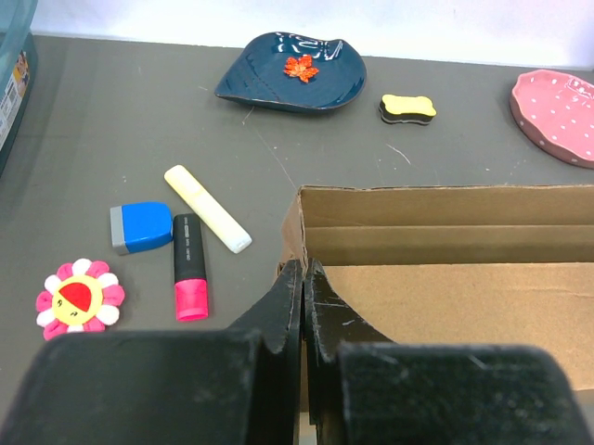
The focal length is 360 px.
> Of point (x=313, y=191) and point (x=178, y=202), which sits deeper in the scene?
point (x=178, y=202)
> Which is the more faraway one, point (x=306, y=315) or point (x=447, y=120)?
point (x=447, y=120)
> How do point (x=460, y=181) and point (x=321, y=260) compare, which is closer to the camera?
point (x=321, y=260)
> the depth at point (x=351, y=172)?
17.0 inches
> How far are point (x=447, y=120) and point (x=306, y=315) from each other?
19.5 inches
